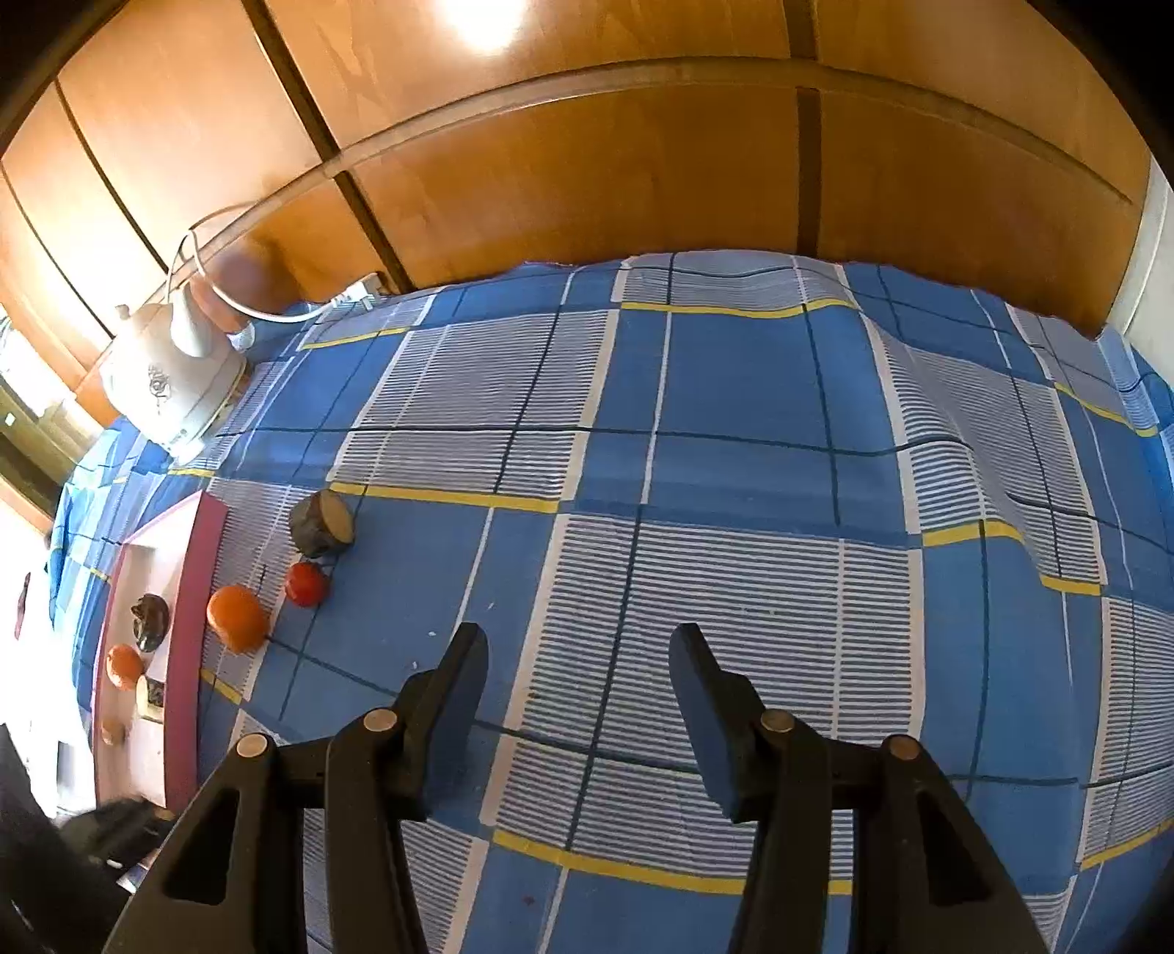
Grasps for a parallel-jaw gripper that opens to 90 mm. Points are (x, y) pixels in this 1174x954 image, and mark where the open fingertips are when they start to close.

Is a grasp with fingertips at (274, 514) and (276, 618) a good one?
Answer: No

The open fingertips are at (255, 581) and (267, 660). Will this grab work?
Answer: Yes

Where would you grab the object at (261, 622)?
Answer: [[239, 671], [267, 580]]

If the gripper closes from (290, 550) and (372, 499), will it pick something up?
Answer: Yes

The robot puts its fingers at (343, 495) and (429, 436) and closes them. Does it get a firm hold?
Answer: No

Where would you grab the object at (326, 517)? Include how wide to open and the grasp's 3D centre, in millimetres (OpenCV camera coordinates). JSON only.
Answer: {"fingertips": [[291, 548], [373, 516]], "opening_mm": 68, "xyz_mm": [-149, 13, 241]}

